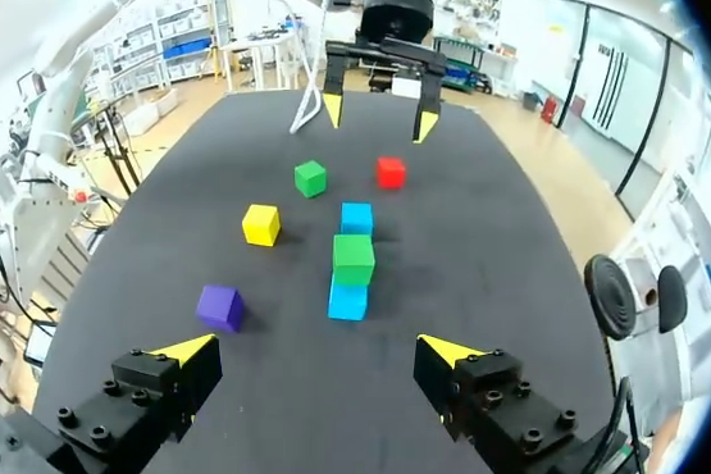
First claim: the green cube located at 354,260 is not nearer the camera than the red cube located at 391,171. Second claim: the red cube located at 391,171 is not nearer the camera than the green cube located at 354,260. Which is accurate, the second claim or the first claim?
the second claim
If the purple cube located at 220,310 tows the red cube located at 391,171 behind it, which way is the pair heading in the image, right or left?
left
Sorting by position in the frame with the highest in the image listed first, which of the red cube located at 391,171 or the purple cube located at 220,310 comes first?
the red cube
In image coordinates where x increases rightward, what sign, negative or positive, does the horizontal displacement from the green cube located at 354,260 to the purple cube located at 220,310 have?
negative
